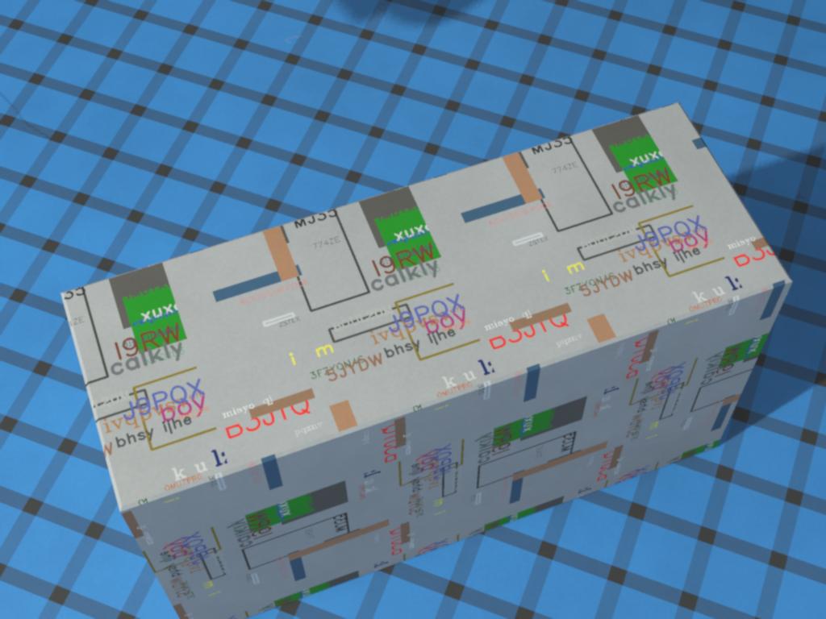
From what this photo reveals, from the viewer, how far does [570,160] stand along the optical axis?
0.316m

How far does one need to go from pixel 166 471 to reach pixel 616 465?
14.1 centimetres

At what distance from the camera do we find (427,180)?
314 mm

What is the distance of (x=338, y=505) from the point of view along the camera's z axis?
1.017 feet

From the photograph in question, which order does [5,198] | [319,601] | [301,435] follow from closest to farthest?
[301,435]
[319,601]
[5,198]

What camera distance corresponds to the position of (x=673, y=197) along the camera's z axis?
310mm

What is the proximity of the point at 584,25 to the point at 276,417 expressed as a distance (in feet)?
0.808

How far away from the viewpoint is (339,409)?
28.1 cm

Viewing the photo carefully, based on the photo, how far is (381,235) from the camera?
12.02 inches

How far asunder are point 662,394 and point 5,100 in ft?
0.866

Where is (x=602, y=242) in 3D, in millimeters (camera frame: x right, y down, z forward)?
(46, -16, 303)

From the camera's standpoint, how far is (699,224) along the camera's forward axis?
1.003 feet

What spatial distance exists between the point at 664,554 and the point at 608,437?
4.7cm

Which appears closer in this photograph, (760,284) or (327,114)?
(760,284)

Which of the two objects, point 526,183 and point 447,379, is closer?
point 447,379

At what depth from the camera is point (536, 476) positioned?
13.50 inches

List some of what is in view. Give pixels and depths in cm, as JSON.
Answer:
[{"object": "box", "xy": [424, 362], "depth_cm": 28.7}]

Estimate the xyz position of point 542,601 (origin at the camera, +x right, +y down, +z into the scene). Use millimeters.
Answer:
(36, 82, 354)
